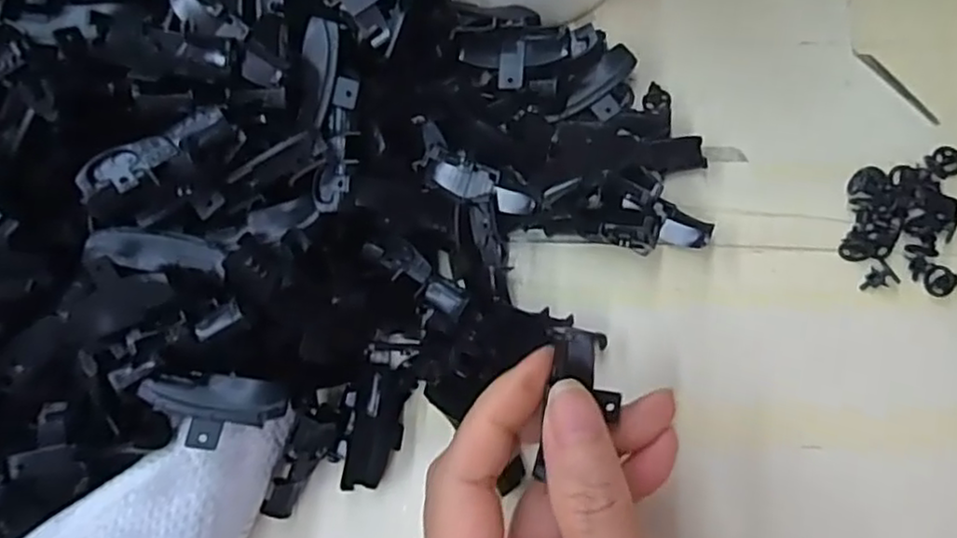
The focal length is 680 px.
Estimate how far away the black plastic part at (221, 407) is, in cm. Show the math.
Edges: (141, 400), (285, 393)
Actual size ≈ 4.2 cm
Size in the image = √((285 - 141)² + (400 - 393)²) = 144 px
Depth = focal length × actual size / size in the image = 680 × 4.2 / 144 = 19.8 cm
